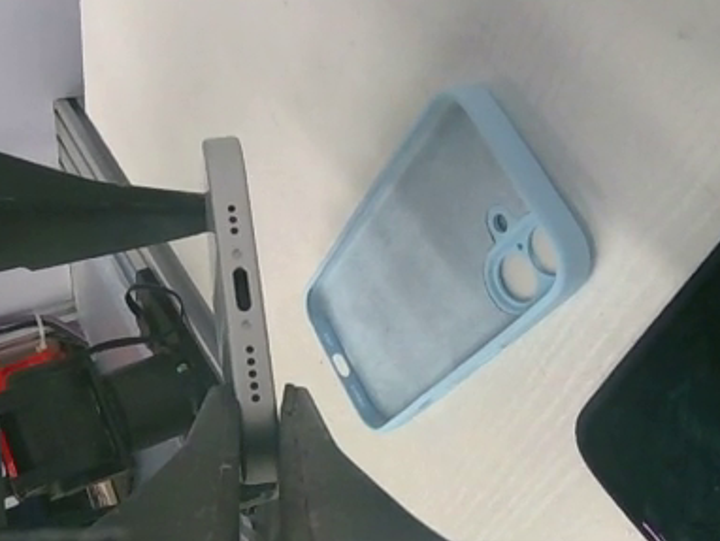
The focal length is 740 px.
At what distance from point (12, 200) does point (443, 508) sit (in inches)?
8.88

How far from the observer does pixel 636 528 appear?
23.1 cm

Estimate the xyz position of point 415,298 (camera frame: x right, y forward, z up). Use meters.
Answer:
(0.021, 0.291, -0.011)

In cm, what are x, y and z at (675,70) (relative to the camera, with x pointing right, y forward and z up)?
(7.3, 18.4, 4.6)

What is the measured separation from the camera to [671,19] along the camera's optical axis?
181 millimetres

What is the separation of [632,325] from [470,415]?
88mm

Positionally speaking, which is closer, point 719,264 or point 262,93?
point 719,264

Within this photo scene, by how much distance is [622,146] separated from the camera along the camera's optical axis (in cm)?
20.0

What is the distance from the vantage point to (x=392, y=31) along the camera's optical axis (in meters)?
0.261

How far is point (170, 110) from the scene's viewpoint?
448 mm

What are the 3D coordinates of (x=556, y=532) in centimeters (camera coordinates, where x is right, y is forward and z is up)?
(6.8, 26.1, -9.2)

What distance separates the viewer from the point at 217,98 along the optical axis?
1.274ft

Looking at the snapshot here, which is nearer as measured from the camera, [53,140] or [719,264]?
[719,264]

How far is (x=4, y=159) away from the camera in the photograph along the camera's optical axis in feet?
0.543

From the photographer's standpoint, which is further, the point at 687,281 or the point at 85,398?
the point at 85,398

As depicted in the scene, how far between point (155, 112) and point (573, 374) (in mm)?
336

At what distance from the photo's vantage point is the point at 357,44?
27.9 centimetres

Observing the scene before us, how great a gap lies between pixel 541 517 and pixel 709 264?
4.89 inches

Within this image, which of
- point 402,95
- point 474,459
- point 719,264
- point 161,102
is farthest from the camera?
point 161,102

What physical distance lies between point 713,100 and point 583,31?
0.130 ft

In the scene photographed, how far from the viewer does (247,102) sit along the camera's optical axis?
362mm

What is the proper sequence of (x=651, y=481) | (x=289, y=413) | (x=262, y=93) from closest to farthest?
(x=289, y=413) → (x=651, y=481) → (x=262, y=93)

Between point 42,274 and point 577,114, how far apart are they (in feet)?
2.394
